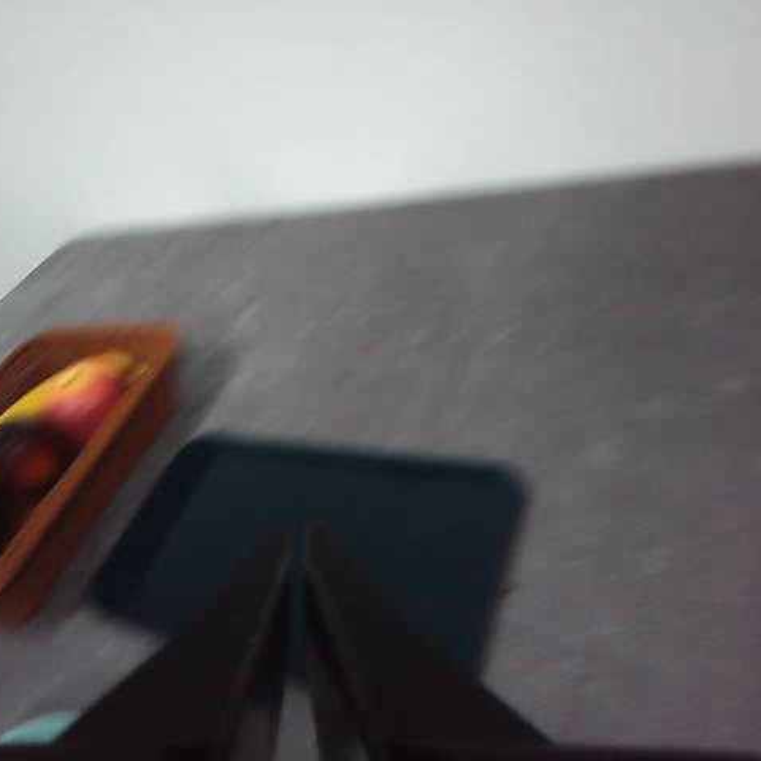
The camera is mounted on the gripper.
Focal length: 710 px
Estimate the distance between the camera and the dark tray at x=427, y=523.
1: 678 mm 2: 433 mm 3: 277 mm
2
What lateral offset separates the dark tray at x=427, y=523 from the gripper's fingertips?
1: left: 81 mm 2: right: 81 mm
2
